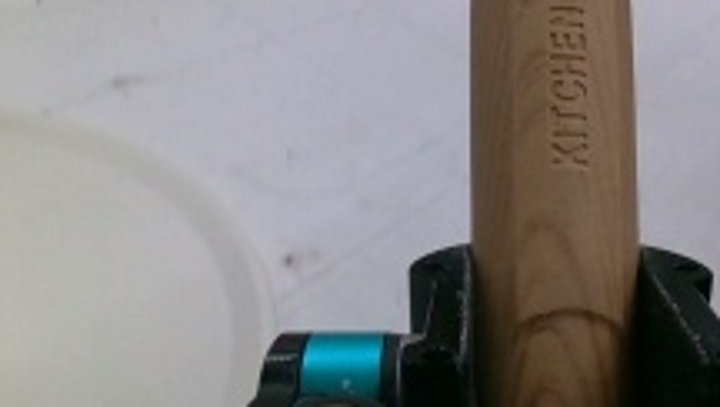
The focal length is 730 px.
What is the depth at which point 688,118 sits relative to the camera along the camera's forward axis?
367 mm

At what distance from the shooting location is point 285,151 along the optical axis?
0.984 ft

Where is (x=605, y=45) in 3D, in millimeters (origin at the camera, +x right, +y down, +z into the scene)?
(31, -20, 91)

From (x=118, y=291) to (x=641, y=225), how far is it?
202 millimetres

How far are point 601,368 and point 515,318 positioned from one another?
0.038 feet

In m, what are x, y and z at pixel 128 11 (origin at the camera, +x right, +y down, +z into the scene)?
(-0.103, -0.086, 0.363)

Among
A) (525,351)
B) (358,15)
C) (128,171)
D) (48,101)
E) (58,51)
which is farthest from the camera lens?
(358,15)

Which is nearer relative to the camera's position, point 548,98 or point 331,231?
point 548,98

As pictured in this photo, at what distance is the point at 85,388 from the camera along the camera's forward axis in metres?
0.196

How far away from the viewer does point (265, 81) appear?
33.5cm

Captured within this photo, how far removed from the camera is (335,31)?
1.243 feet

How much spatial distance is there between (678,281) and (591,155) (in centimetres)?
1.9

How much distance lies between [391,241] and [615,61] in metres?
0.180

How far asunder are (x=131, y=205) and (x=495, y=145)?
18.4cm

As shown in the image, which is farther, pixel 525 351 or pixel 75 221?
pixel 75 221

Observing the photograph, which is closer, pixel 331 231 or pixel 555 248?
pixel 555 248

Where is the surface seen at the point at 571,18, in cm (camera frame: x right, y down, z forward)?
(2.7, -2.4, 9.1)

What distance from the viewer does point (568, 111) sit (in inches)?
3.46

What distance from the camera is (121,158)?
26.7 centimetres

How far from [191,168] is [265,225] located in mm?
39

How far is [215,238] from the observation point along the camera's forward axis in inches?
9.56

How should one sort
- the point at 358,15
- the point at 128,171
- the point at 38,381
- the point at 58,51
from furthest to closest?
the point at 358,15, the point at 58,51, the point at 128,171, the point at 38,381

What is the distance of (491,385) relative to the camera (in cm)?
8.2
